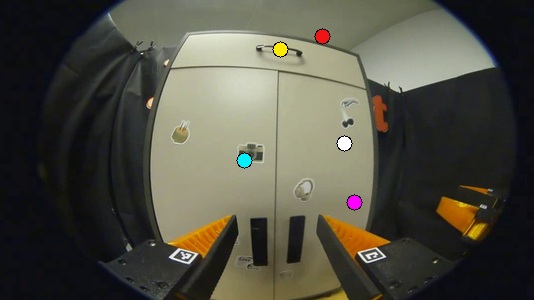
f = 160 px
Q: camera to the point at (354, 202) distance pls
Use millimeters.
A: 305 millimetres.
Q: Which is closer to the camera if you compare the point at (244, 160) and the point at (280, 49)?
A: The point at (244, 160).
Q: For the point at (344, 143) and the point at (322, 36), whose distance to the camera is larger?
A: The point at (322, 36).
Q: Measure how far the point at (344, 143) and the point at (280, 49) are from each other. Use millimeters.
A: 304 millimetres.
